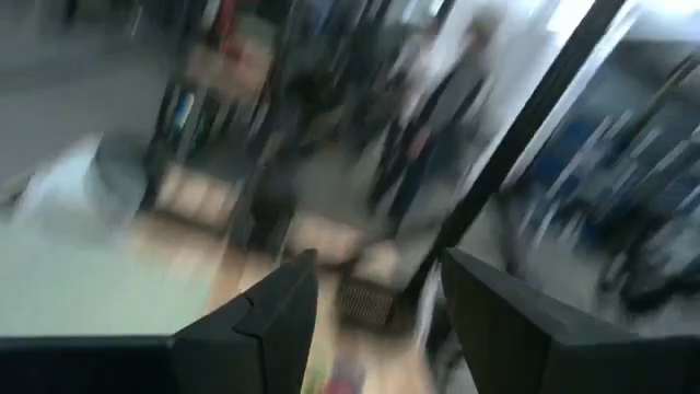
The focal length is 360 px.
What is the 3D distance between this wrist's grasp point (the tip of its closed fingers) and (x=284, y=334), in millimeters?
48

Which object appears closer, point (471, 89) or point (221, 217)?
point (221, 217)

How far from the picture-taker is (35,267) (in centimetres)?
47.1

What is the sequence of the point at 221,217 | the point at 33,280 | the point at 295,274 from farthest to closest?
the point at 221,217 > the point at 33,280 > the point at 295,274

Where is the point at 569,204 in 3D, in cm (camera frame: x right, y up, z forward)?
(222.5, -3.7, 360.6)

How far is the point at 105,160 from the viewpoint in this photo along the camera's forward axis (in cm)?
45.9

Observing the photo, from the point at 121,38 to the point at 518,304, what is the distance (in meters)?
4.289

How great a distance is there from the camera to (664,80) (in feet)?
10.359

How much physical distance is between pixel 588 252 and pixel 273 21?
354.9 cm

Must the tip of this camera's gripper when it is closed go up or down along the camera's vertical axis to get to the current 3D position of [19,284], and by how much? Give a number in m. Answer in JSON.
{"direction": "down", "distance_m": 0.087}

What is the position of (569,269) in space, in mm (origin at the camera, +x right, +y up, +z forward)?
(2153, -687, 3486)

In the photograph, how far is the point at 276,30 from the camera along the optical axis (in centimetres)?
267.1

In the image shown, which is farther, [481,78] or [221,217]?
[481,78]

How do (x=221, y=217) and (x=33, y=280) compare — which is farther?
(x=221, y=217)

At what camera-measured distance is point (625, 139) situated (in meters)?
3.321

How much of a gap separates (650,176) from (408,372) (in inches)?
144.24

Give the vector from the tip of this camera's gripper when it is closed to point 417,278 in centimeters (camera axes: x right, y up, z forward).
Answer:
(13.0, -15.0, 65.7)

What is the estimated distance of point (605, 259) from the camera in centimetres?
332.9

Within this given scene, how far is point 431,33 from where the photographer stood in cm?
261.2

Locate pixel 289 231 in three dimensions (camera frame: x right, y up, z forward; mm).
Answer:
(-139, -68, 782)

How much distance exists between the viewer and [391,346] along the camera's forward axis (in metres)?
0.653

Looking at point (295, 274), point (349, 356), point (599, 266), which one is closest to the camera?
point (295, 274)

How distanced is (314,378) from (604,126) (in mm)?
3991

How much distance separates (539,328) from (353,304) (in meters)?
0.665

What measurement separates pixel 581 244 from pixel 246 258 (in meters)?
3.784

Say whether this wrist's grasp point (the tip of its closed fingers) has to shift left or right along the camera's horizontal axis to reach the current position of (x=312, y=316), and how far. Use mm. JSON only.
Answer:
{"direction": "left", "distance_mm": 21}

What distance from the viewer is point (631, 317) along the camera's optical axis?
3.068 meters
